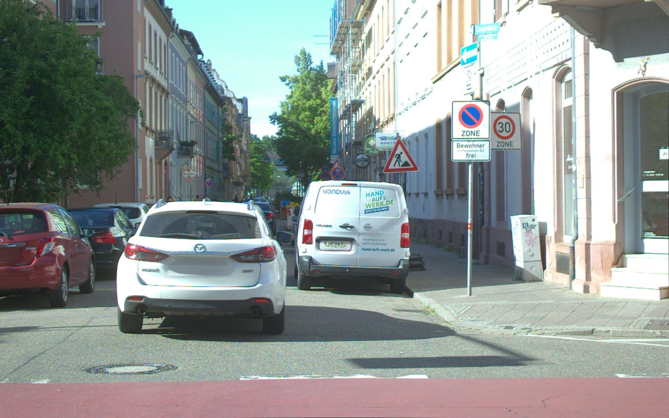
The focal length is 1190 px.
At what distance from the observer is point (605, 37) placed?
56.4ft

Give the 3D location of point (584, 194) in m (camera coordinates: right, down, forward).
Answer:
(3.83, -0.16, 18.08)

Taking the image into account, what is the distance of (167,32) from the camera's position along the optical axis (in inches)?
2609

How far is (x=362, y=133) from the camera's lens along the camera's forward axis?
60.3 m

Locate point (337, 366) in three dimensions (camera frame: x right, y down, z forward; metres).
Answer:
(0.05, 1.39, 10.35)

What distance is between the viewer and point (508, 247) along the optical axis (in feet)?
83.2

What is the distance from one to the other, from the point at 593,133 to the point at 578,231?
290 centimetres

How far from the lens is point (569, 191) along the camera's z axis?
1999 centimetres

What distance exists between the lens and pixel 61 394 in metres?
8.80

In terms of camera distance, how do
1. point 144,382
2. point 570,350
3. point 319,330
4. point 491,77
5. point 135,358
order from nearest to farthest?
point 144,382 → point 135,358 → point 570,350 → point 319,330 → point 491,77

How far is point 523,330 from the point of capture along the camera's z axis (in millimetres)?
14173

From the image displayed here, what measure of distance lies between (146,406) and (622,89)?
10890 mm

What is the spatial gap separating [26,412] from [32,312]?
8.52 metres

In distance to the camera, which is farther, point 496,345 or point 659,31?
point 659,31

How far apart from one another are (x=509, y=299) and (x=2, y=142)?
15374 mm

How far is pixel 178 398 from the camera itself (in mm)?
8535

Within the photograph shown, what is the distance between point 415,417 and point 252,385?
1.86 metres

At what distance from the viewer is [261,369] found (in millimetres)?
10173

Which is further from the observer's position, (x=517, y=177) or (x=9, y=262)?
(x=517, y=177)

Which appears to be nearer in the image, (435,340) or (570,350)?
(570,350)

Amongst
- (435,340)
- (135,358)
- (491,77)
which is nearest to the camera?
(135,358)

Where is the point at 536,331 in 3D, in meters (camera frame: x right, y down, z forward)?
(2.38, 1.47, 13.95)

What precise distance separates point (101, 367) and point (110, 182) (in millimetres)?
37633
